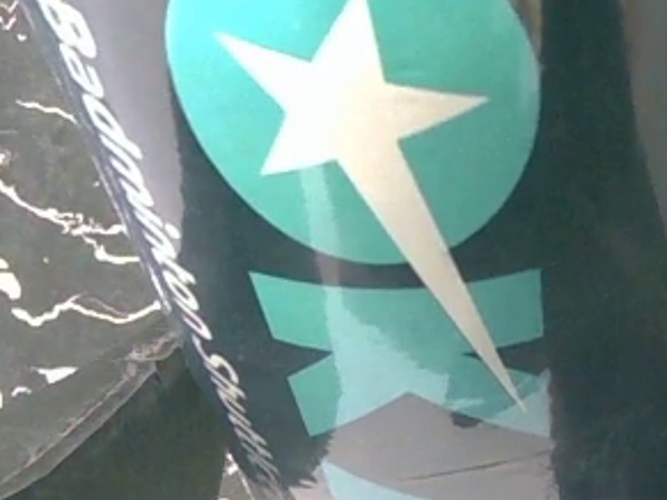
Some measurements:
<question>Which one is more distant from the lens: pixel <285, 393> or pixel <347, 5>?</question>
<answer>Pixel <285, 393>, by depth.</answer>
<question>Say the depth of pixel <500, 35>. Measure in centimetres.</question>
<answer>The depth is 6.7 cm.</answer>
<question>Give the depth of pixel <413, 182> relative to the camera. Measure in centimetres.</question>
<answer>Close to 7.6 cm.</answer>
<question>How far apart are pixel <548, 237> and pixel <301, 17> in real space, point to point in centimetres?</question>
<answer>2.8 cm</answer>
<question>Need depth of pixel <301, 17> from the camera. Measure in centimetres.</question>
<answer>Close to 6.7 cm.</answer>
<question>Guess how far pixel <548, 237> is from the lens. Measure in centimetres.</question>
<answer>It's about 8.1 cm away.</answer>
